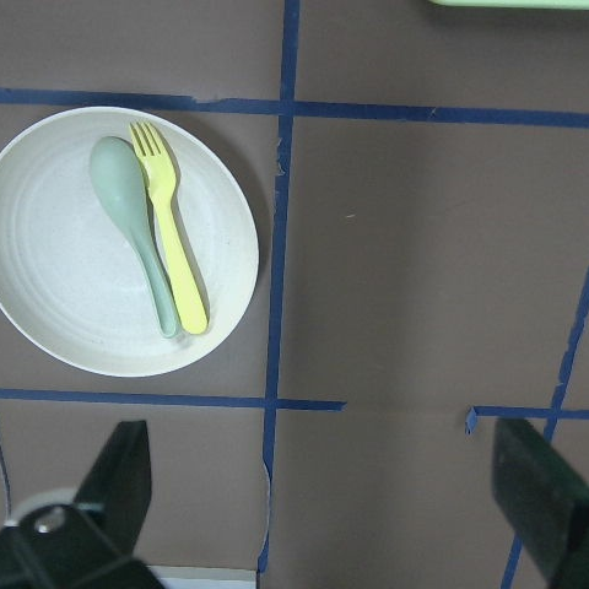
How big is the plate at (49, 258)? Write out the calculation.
True size ~ 19.8 cm
Edges: (13, 139), (218, 344)
Apparent size = sqrt((218 - 13)**2 + (344 - 139)**2) = 290 px
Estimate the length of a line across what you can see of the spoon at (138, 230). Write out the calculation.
True size ~ 15.0 cm
Edges: (102, 139), (179, 333)
Apparent size = sqrt((179 - 102)**2 + (333 - 139)**2) = 209 px
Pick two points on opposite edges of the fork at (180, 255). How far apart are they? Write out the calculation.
True size ~ 15.7 cm
Edges: (146, 123), (201, 334)
Apparent size = sqrt((201 - 146)**2 + (334 - 123)**2) = 218 px
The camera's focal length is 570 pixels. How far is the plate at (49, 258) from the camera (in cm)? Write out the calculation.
Distance = focal length * true size / apparent size = 570 * 19.8 / 290 = 38.9 cm
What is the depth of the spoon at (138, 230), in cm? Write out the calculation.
Distance = focal length * true size / apparent size = 570 * 15.0 / 209 = 40.9 cm
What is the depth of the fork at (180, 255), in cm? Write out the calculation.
Distance = focal length * true size / apparent size = 570 * 15.7 / 218 = 41.1 cm
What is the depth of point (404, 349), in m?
0.462
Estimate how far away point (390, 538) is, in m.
0.539
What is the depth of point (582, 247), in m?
0.429
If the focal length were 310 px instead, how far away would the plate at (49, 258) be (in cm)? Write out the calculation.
Distance = focal length * true size / apparent size = 310 * 19.8 / 290 = 21.2 cm
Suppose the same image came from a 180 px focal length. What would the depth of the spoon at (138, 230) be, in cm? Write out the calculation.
Distance = focal length * true size / apparent size = 180 * 15.0 / 209 = 12.9 cm
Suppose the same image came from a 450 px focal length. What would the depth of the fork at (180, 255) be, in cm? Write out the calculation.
Distance = focal length * true size / apparent size = 450 * 15.7 / 218 = 32.4 cm
